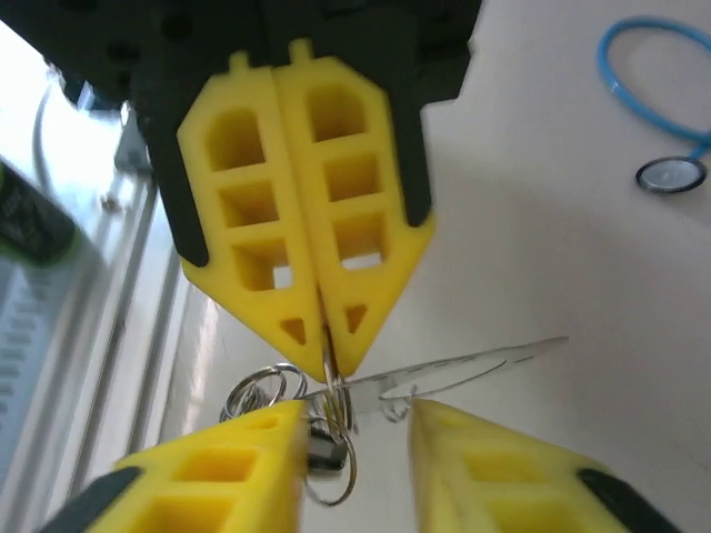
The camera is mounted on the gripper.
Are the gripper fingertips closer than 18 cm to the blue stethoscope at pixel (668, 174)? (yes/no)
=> no
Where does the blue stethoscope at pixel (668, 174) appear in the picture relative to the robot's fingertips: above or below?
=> above
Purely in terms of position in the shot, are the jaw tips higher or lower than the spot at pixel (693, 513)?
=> higher
